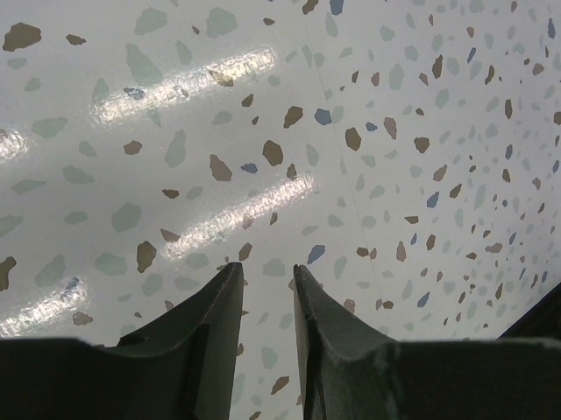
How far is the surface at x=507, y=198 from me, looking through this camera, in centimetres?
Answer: 38.1 cm
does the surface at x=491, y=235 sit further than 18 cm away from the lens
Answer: yep
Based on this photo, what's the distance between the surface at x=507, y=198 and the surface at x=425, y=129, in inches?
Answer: 6.1 in
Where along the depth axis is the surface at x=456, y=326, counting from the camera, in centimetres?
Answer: 38.0 cm
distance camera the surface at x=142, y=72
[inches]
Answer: 7.9 in
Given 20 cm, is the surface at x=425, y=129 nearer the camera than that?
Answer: nope
